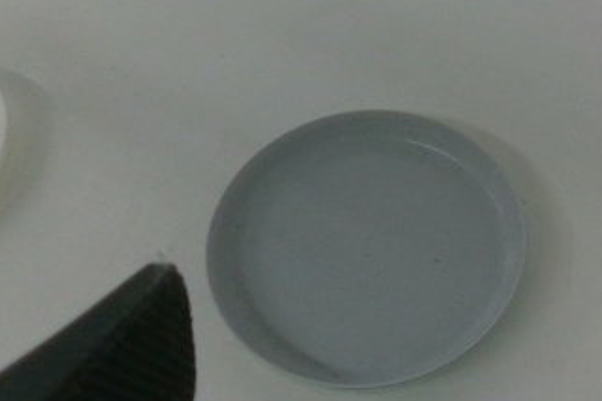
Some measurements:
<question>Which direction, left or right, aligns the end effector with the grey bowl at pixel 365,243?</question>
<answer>Left</answer>
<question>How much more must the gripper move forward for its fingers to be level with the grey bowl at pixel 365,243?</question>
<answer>354mm</answer>
